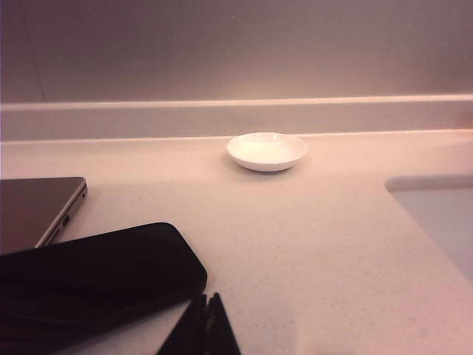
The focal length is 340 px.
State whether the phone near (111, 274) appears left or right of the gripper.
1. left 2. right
1

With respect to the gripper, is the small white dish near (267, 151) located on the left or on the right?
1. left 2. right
2

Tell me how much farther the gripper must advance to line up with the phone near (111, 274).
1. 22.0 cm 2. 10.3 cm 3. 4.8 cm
2

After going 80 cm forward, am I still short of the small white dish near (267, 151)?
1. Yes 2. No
2

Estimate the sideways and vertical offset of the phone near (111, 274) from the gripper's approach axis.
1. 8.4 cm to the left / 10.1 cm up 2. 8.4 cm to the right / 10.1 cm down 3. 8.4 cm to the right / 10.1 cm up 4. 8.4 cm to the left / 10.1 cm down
4

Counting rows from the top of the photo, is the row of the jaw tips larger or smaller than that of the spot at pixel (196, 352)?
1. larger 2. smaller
2

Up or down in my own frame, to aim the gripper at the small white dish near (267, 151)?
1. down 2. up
1

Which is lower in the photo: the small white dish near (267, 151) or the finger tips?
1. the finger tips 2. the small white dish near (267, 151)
1

